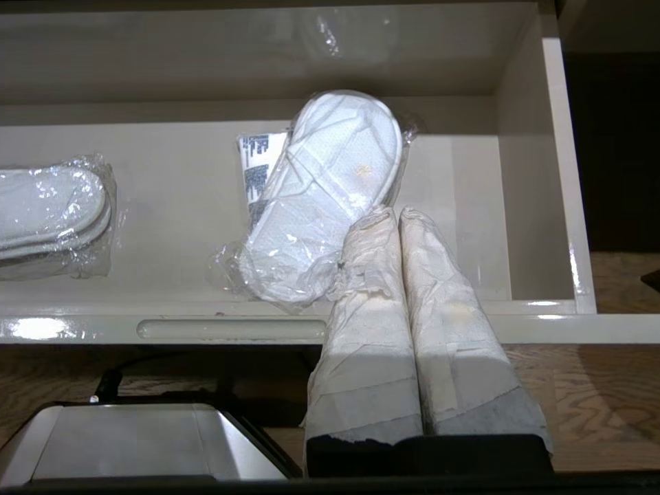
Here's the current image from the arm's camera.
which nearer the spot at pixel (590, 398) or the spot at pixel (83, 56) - the spot at pixel (83, 56)
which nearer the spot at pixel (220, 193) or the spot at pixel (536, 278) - the spot at pixel (536, 278)
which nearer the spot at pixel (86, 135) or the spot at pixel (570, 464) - the spot at pixel (86, 135)
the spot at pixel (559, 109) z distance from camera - 36.2 cm
